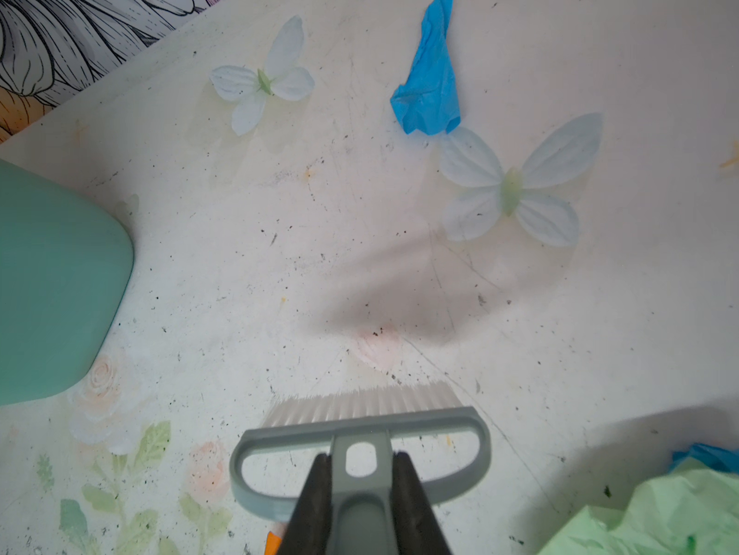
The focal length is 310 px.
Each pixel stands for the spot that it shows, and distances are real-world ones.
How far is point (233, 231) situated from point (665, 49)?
1.095ft

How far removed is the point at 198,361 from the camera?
10.53 inches

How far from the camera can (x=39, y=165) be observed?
376 mm

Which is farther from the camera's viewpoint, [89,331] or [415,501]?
[89,331]

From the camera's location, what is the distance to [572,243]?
205 millimetres

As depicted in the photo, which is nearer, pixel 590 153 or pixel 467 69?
pixel 590 153

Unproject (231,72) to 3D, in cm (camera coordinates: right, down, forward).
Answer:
(-13.7, -18.8, 31.2)

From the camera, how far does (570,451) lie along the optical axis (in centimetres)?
18.6

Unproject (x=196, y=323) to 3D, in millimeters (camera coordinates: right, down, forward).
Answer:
(-156, 39, 274)

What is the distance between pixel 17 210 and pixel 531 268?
0.362 meters

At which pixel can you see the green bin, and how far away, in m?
[15, 288], 0.222 m

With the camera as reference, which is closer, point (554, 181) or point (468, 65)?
point (554, 181)

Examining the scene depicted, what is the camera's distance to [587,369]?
0.191 metres

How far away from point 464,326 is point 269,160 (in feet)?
0.699

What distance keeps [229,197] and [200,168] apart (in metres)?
0.048

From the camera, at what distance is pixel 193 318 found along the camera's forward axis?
0.276 metres

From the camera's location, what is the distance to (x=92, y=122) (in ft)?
1.180

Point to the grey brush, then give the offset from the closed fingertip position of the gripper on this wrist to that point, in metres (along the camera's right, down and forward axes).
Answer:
[360,428], offset (0.000, -0.009, 0.008)

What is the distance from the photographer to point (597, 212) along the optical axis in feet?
0.670
